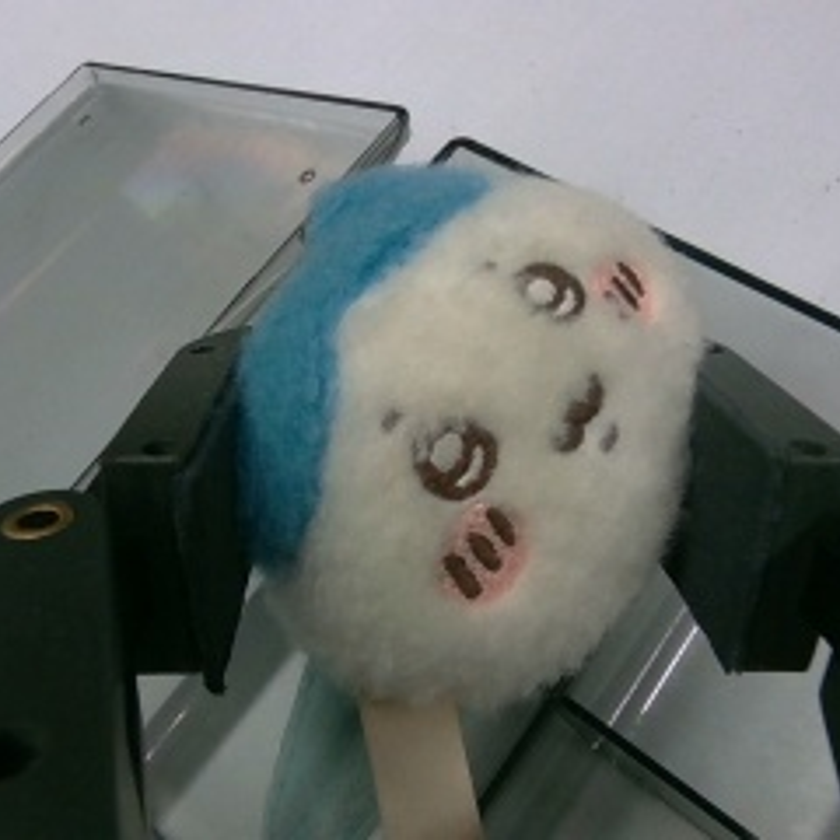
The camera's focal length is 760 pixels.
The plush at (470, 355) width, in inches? 1.8 in
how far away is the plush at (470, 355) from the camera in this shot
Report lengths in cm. 7.1 cm
